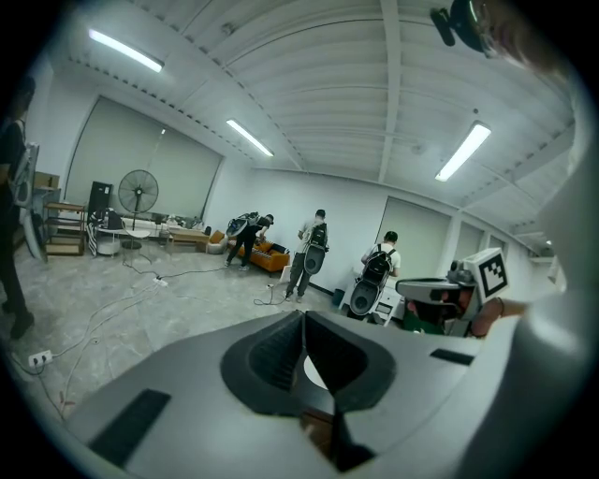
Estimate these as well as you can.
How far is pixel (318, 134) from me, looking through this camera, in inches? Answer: 84.3
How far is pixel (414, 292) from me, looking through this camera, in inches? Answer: 7.5
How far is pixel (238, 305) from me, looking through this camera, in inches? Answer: 69.1
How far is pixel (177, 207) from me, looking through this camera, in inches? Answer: 118.2
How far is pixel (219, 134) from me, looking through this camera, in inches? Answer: 111.9
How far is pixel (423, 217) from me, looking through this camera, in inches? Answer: 100.5
